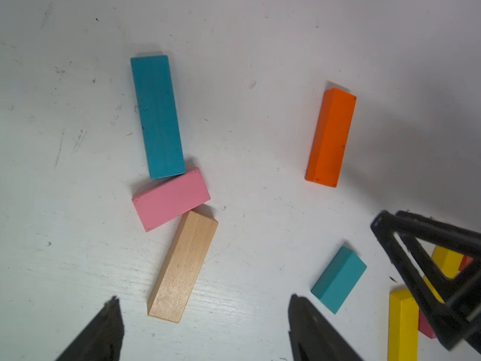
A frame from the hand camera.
L/R offset to the short teal wooden block at (x=341, y=275) from the tips? Tell me briefly. Answer: From here, 13.8 centimeters to the right.
Does reaching the wood block at (x=188, y=250) mean moving the hand left or right? Tell me briefly. Answer: Left!
Is 6.3 centimeters more than the distance from the fingertips to the pink bar at (x=165, y=202)? Answer yes or no. Answer: no
